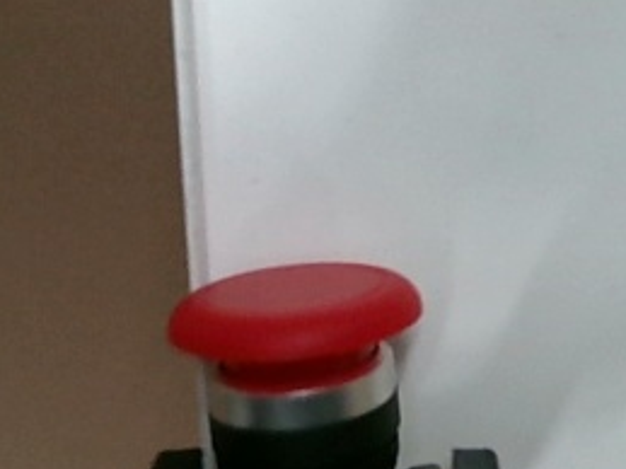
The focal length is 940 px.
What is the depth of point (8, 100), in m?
0.305
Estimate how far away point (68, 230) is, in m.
0.310
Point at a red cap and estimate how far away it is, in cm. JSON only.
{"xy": [288, 327], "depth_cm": 13.7}
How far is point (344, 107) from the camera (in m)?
0.175
